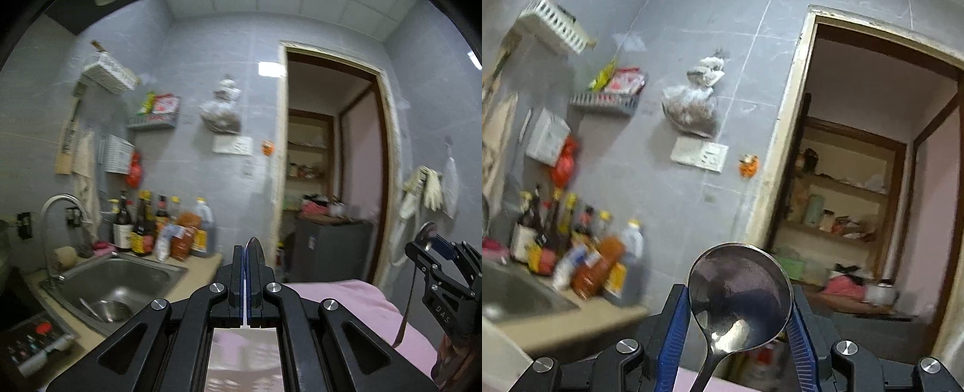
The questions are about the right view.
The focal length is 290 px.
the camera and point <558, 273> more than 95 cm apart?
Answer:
no
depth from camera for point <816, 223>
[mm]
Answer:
That's 2014 mm.
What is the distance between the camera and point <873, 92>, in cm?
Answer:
The camera is 180.1 cm from point <873, 92>.
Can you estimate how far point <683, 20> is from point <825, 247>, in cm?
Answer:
About 171.8 cm.
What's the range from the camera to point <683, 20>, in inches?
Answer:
The depth is 41.2 in.
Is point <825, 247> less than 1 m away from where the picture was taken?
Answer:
no
